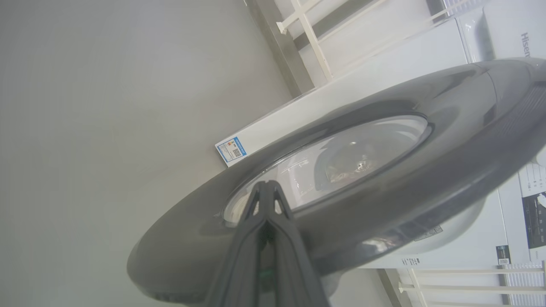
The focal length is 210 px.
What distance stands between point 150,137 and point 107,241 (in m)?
0.283

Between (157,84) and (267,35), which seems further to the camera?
(267,35)

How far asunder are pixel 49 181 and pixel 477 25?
32.70 inches

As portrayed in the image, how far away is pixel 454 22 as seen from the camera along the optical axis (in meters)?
0.332

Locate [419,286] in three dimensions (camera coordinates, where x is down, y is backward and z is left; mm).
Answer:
(1033, -1689, -1219)

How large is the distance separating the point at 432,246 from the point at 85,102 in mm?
959

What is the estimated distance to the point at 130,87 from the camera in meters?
0.575

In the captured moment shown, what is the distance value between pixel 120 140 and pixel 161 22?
0.477 meters

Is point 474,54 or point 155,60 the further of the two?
point 155,60

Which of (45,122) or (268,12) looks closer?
(45,122)

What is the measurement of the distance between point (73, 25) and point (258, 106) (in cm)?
68.7

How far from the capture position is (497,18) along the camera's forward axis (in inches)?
12.11

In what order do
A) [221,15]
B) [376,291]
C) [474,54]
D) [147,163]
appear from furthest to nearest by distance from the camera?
[376,291], [221,15], [147,163], [474,54]

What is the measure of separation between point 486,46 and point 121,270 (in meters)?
0.824

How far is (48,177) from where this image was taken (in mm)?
390

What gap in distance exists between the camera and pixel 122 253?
451 mm

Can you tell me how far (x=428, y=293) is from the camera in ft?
5.405

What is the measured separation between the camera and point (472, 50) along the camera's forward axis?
1.106 feet

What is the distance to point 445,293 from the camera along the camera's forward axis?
1573 millimetres

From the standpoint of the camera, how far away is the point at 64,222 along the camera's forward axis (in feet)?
1.278

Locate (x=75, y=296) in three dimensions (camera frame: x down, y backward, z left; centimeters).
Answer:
(25.0, -36.6, 37.6)

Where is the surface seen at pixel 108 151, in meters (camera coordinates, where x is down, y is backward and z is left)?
(-0.030, -0.490, 0.403)

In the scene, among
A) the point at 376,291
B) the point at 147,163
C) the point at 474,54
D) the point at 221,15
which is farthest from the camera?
the point at 376,291
